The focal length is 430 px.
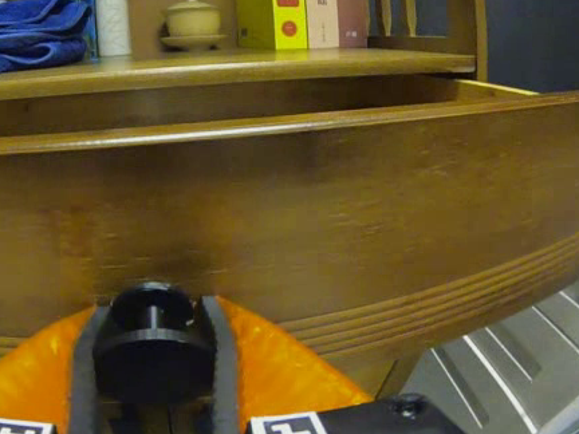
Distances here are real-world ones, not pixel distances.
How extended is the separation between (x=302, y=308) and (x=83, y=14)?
420 millimetres

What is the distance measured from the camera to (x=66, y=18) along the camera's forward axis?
36.2 cm

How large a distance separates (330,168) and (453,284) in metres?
0.110

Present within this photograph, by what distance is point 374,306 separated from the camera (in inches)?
7.65

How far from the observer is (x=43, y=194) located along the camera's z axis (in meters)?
0.124

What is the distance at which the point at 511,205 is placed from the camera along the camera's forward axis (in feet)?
0.658

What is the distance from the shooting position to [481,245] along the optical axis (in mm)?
205

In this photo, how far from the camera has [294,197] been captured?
6.05 inches

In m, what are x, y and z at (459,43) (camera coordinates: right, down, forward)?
(0.168, -0.164, 0.346)

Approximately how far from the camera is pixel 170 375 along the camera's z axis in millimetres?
115

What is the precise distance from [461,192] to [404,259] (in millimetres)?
41

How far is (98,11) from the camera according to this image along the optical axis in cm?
48.1

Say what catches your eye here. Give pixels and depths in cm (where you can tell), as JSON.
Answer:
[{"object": "black knob", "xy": [154, 343]}, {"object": "drawer", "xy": [148, 221], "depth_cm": 14.0}, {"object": "countertop", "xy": [148, 70]}, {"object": "small lidded pot", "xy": [193, 22], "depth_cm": 50.8}]

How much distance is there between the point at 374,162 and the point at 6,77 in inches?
11.44

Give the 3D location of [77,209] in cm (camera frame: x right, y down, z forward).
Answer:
(-6.9, -0.1, 13.0)

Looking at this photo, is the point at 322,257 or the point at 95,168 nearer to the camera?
the point at 95,168

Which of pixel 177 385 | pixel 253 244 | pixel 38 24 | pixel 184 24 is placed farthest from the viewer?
pixel 184 24

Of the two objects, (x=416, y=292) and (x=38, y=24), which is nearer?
(x=416, y=292)
